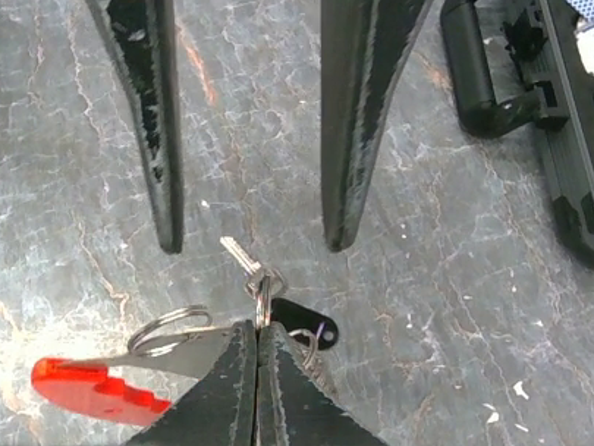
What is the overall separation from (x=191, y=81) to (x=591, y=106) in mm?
265

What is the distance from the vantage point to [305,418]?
0.284 ft

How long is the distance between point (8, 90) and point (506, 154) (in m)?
0.351

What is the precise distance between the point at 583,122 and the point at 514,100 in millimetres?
45

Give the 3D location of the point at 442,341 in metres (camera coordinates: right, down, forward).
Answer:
(0.089, 0.073, 0.391)

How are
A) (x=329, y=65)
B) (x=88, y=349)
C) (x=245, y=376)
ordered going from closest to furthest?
(x=245, y=376) < (x=329, y=65) < (x=88, y=349)

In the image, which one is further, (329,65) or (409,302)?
(409,302)

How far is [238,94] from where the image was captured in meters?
0.455

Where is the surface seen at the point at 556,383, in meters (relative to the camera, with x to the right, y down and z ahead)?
(0.158, 0.098, 0.387)

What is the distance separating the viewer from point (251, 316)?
0.384 metres

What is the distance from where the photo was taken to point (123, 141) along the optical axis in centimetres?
42.8

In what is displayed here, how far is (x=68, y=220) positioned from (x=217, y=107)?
0.130m

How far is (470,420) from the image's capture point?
371mm

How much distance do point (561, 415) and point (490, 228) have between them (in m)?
0.126

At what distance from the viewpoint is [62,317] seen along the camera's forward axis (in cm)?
37.0

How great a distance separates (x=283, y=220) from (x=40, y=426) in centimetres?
19.2

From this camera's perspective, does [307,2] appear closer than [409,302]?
No

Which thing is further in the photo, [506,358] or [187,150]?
[187,150]

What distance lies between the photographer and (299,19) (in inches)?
19.31

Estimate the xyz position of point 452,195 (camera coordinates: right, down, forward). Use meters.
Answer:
(0.105, -0.018, 0.438)

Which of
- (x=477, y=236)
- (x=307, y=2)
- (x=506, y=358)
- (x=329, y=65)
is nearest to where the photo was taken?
(x=329, y=65)

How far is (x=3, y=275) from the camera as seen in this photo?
0.378 meters

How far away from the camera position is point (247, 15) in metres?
0.487
